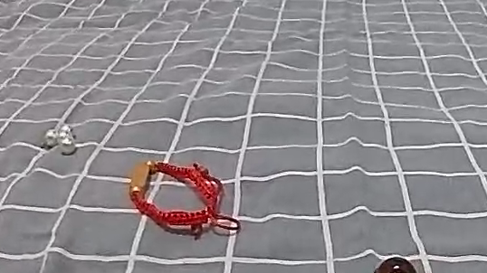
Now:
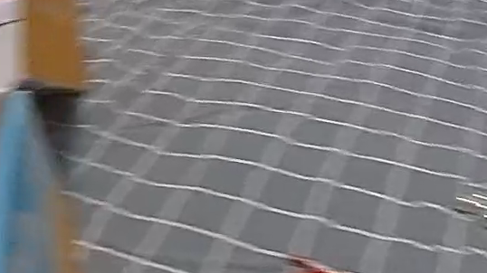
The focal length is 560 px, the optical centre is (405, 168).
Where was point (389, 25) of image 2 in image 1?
[60, 29]
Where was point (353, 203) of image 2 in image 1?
out of view
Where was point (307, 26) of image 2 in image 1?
out of view
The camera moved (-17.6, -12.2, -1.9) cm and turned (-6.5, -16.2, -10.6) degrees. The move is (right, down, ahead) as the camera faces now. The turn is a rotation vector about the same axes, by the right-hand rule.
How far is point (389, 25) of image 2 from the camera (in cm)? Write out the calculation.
Same point in image 1: (60, 29)
Lens distortion: too large to triangulate
Depth ≈ 63.0 cm
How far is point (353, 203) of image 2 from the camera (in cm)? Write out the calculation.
Same point in image 1: out of view, so can't triangulate
Depth ≈ 39.1 cm
